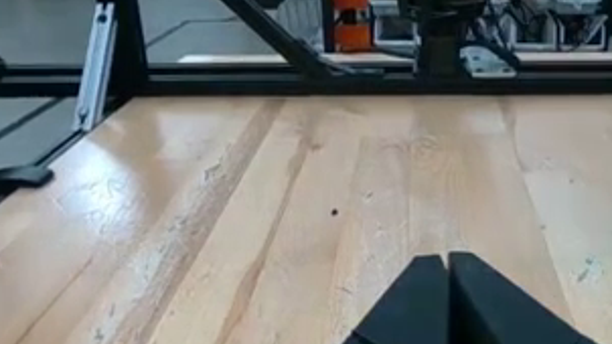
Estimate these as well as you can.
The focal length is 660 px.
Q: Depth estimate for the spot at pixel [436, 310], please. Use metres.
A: around 0.080 metres
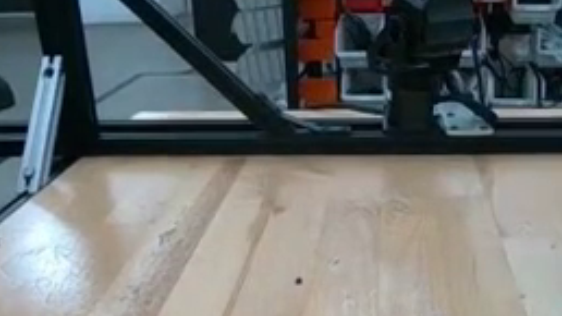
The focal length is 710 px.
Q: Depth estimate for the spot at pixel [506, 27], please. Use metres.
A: around 2.495 metres
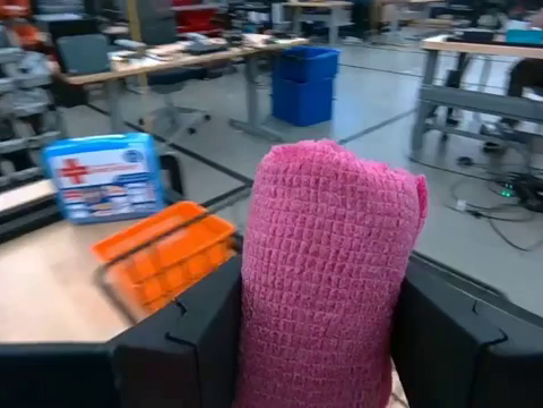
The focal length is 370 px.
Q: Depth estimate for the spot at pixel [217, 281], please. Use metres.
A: around 0.085 metres
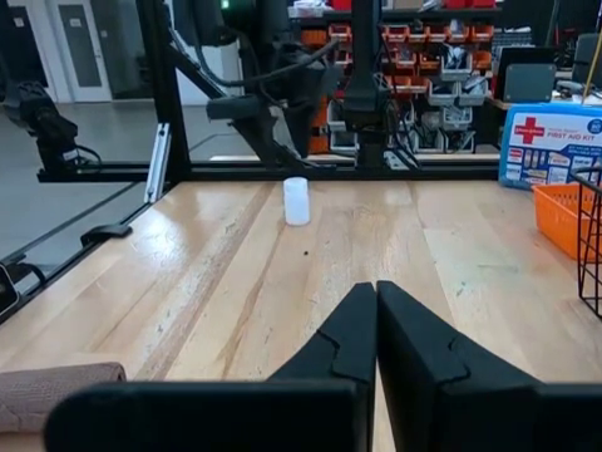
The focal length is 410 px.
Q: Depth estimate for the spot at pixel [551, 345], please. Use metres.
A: around 0.319 metres
